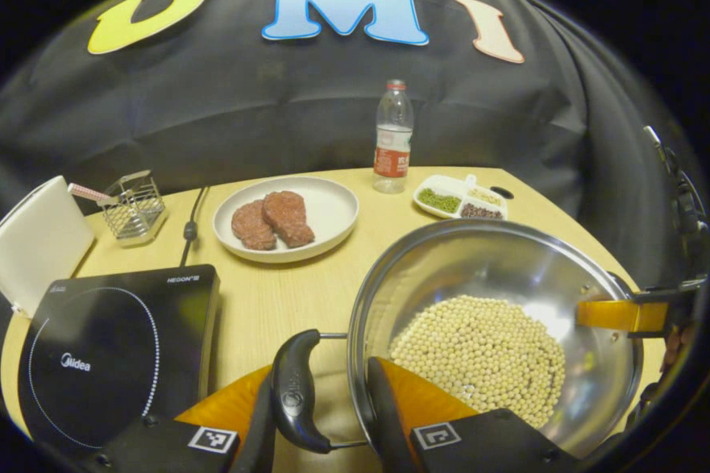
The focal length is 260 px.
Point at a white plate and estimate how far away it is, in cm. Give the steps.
Position in the image: (329, 200)
Edges: (213, 219), (358, 219)
Span in the image = 358 - 213 = 145 px
True span ≈ 21.9 cm
Distance = focal length × true span / span in the image = 260 × 21.9 / 145 = 39.3 cm
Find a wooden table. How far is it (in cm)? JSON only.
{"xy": [288, 296], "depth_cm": 28.0}
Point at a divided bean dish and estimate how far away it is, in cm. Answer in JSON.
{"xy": [462, 198], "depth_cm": 40.2}
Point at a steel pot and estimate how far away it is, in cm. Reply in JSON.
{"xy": [490, 264], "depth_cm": 22.7}
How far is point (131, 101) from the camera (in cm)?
32.1
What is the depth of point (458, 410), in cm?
7.5
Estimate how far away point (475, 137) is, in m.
0.516
